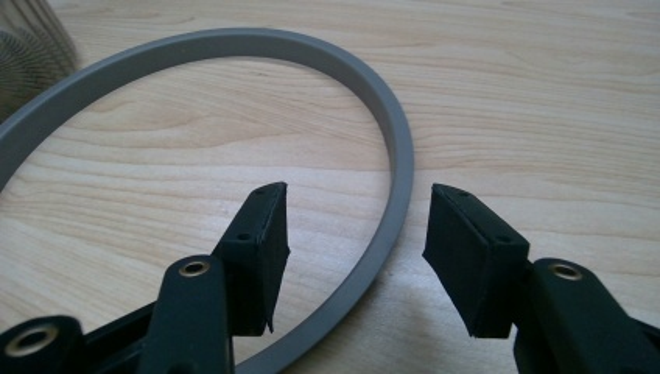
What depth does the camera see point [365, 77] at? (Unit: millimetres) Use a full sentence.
The estimated depth of point [365, 77] from the camera is 175 millimeters.
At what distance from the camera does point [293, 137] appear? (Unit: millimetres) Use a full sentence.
From where the picture was taken, point [293, 137] is about 173 millimeters away.
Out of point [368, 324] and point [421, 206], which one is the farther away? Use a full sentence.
As for point [368, 324] and point [421, 206], the farther away is point [421, 206].
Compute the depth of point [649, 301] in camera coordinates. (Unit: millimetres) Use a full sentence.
The camera is separated from point [649, 301] by 114 millimeters.
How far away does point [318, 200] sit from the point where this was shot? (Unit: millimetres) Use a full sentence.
The depth of point [318, 200] is 149 millimeters.
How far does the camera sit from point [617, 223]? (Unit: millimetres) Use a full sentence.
Relative to the camera, point [617, 223] sits at a depth of 132 millimeters.
